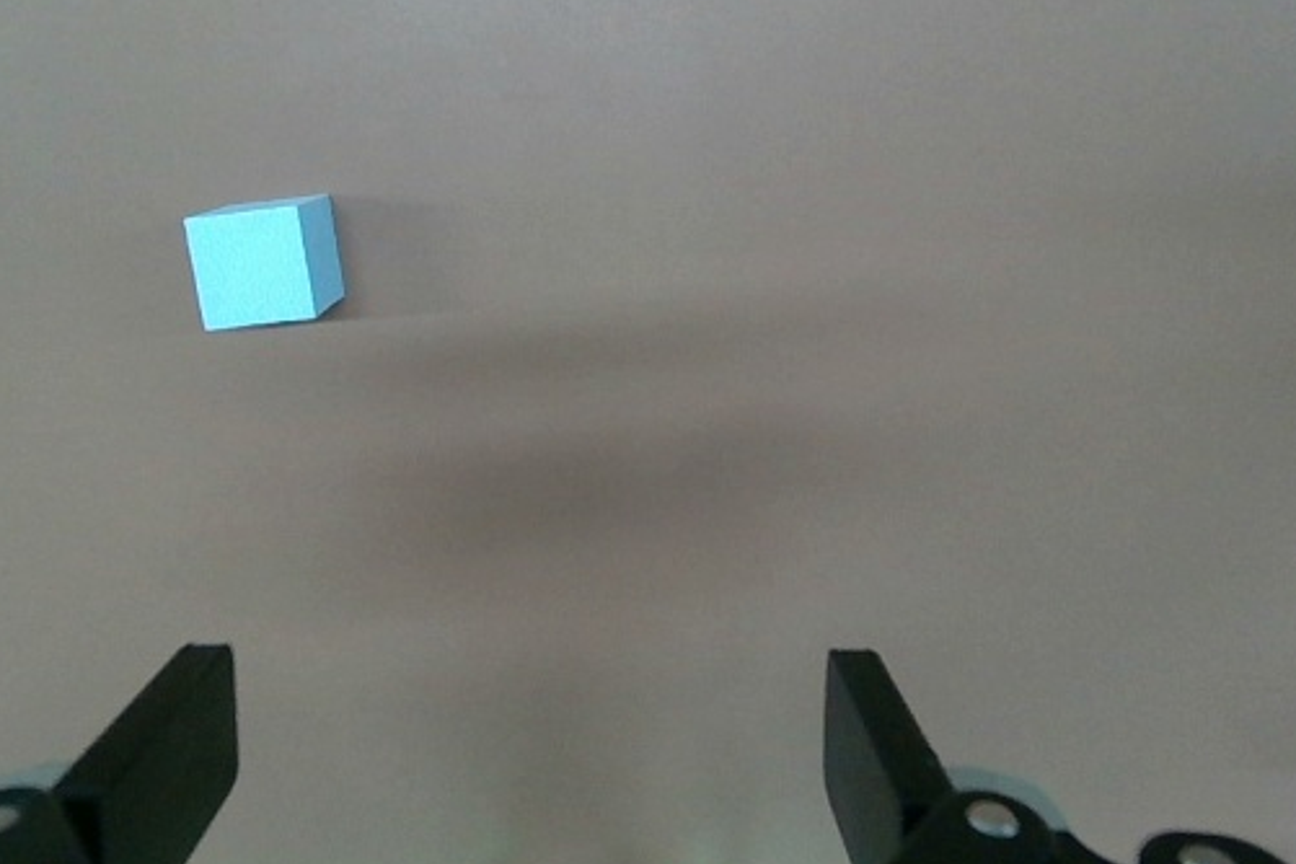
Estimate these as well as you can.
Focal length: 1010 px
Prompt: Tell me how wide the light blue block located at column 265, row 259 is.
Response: Around 3.0 inches across.

